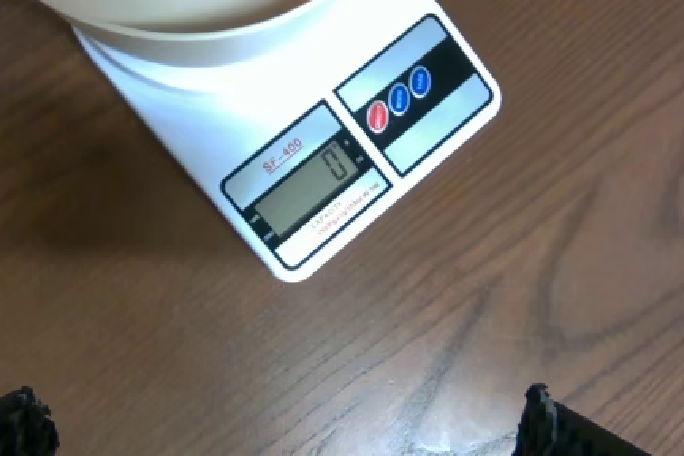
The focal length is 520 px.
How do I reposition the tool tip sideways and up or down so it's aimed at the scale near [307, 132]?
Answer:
Right by 0.9 cm; up by 1.1 cm
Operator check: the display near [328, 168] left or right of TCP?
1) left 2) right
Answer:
2
